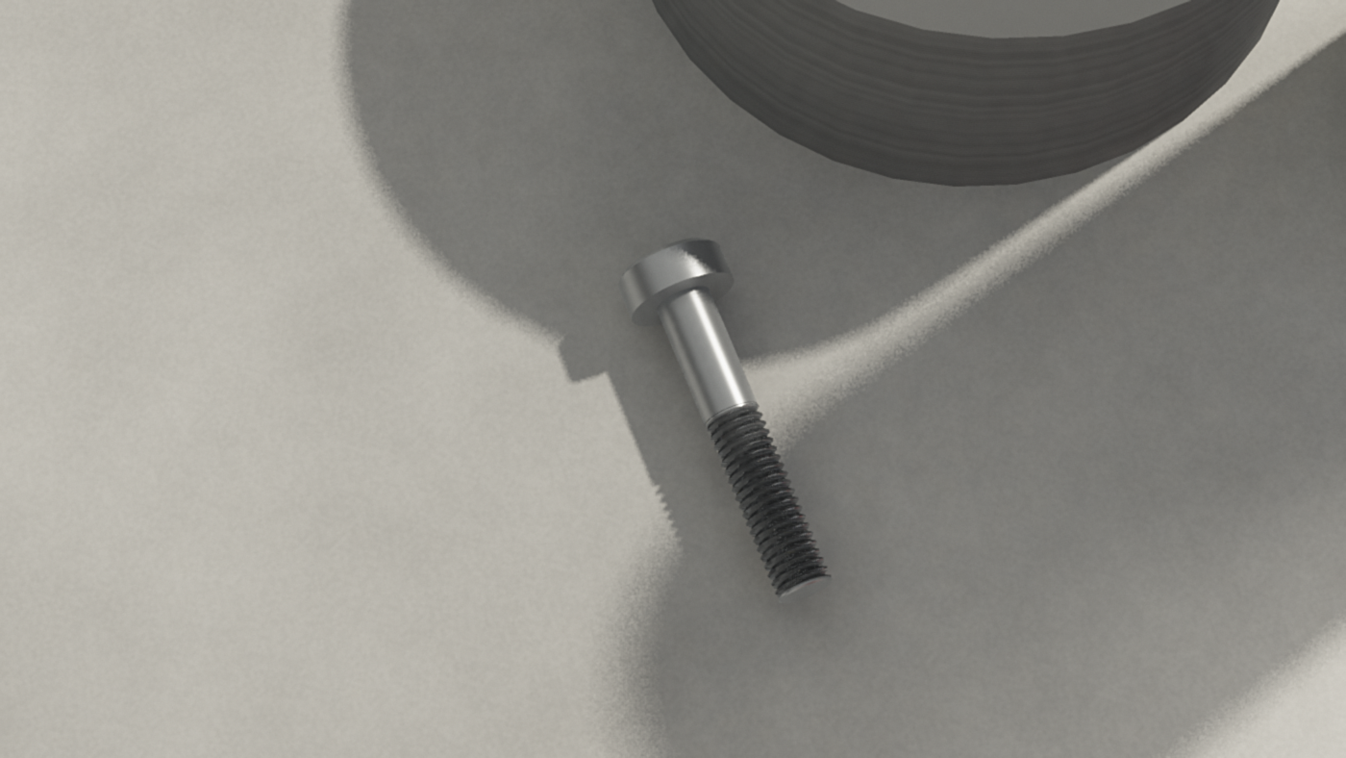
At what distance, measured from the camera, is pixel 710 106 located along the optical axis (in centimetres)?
38.0

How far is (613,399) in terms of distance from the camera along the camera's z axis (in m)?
0.366

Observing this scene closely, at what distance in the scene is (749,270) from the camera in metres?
0.372

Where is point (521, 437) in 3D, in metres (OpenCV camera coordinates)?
(-0.021, 0.008, 0.365)

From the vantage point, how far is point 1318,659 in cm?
35.4

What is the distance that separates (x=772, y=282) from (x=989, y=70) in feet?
0.161

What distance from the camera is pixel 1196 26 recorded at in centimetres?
34.3

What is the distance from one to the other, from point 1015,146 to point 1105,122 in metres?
0.013

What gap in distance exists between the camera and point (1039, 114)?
35.4 centimetres

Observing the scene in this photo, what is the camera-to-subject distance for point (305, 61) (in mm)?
383

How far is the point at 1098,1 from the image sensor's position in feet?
1.091

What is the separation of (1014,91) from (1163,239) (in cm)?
4.1

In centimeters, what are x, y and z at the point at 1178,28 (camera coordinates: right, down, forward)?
(6.5, -4.5, 34.0)

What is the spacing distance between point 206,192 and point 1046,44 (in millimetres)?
123

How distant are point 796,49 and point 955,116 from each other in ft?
0.077

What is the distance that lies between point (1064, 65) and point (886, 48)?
0.076ft

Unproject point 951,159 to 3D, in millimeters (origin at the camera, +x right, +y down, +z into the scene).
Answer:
(39, -31, 367)

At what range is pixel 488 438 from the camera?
0.364 metres
